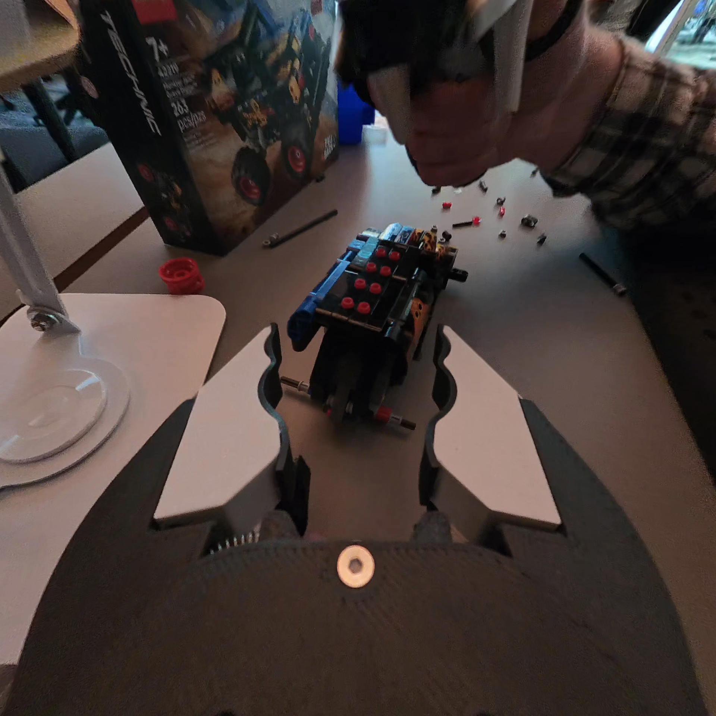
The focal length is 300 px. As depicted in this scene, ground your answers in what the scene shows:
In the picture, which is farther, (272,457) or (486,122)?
(486,122)

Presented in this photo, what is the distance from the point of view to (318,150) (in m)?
0.38

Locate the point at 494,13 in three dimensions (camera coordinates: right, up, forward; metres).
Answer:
(0.038, 0.096, 0.084)

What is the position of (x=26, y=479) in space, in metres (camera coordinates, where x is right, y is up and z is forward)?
(-0.183, -0.067, 0.166)

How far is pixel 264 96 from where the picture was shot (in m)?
0.27

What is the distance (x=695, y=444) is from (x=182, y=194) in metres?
0.42

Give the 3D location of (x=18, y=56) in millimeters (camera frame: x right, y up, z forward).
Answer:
(-143, 127, 127)

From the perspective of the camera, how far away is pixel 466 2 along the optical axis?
0.267ft

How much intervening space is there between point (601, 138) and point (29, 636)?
343 millimetres

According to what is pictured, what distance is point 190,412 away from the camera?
84 millimetres

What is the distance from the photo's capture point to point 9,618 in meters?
0.14

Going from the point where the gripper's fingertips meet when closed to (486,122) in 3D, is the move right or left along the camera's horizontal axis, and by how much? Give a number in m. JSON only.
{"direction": "right", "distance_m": 0.073}

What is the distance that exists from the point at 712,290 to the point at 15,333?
0.57 m

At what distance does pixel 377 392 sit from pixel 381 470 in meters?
0.06

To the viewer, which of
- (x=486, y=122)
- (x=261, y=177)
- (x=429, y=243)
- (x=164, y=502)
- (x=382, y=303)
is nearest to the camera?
(x=164, y=502)

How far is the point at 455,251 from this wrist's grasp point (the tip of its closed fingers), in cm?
12.3

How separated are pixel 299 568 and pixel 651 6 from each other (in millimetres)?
2246

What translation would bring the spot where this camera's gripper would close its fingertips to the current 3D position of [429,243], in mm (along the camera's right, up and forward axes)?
(51, 66, 64)

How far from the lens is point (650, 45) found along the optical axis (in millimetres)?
2712

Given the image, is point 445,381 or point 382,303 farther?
point 382,303

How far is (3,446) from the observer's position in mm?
172

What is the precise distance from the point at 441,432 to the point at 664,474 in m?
0.20

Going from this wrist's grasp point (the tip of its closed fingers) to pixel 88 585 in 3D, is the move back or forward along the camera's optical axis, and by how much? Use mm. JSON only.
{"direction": "back", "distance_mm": 101}

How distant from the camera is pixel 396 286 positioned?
147 millimetres

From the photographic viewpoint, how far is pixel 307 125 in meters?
0.34

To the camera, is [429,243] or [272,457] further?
[429,243]

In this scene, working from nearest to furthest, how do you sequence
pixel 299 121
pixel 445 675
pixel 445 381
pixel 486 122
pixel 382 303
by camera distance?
pixel 445 675 < pixel 445 381 < pixel 382 303 < pixel 486 122 < pixel 299 121
